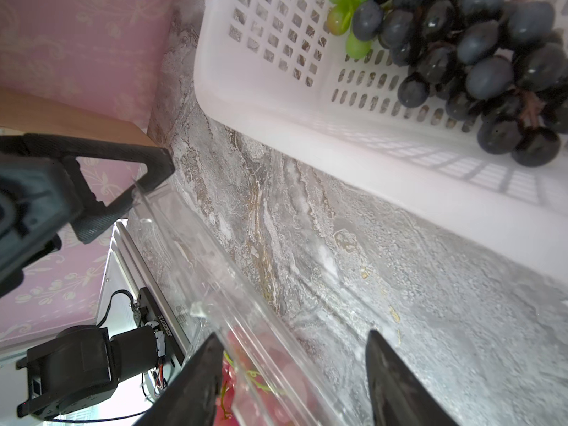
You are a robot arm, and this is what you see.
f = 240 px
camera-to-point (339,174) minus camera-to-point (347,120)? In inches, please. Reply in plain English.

Roughly -4.4 inches.

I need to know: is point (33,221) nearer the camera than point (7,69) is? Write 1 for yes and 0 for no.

1

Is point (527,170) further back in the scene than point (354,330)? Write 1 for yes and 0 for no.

0

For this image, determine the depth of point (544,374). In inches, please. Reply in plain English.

I'd say 5.0 inches.

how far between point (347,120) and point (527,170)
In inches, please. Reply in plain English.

About 4.8 inches apart.

